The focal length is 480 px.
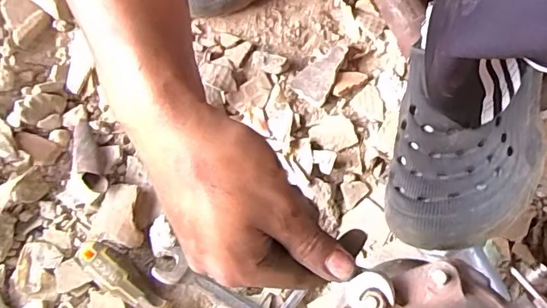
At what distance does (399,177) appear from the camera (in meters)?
0.381

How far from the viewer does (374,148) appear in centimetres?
47.6

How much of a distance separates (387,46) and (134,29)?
1.154 ft

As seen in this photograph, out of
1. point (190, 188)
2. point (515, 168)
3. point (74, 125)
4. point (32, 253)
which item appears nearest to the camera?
point (190, 188)

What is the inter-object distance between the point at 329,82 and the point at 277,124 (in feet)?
0.232

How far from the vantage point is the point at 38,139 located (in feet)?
1.639

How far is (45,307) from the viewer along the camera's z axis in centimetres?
43.5

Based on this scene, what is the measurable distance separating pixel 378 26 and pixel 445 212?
0.257m

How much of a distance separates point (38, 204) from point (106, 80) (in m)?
0.278

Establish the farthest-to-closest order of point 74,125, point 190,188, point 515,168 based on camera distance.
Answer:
point 74,125 → point 515,168 → point 190,188

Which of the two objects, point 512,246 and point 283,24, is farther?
point 283,24

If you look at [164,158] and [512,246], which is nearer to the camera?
[164,158]

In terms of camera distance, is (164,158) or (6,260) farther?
(6,260)

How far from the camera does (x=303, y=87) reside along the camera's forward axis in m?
0.509

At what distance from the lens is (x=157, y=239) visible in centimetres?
45.0

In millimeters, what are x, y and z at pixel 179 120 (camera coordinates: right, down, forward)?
(-44, -16, 231)

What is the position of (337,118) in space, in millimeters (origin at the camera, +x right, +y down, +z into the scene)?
(68, -37, 501)

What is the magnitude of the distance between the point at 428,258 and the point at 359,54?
24.7cm

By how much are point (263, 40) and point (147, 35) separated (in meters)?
0.312

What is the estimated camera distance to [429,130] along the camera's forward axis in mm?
375

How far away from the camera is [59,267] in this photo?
45.0cm

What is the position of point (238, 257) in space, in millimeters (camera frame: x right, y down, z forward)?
(-17, 53, 243)

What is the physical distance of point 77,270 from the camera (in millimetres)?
451
